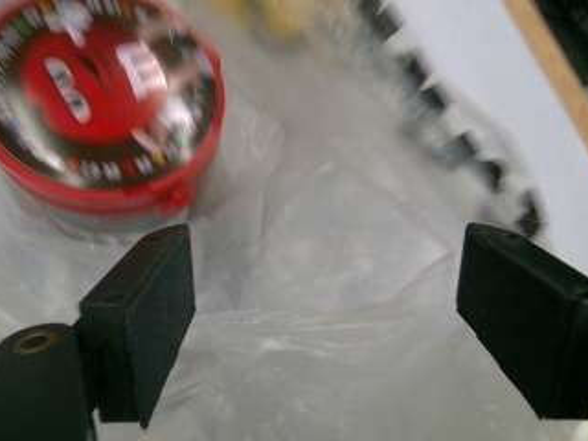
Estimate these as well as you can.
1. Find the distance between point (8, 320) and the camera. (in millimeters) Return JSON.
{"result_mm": 145}
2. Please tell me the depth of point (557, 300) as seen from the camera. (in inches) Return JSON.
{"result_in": 2.6}
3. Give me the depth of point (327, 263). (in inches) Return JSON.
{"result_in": 7.5}
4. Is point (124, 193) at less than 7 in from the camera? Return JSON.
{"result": true}
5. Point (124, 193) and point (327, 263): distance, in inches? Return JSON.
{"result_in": 4.4}
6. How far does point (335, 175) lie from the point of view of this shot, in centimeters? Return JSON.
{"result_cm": 20.8}
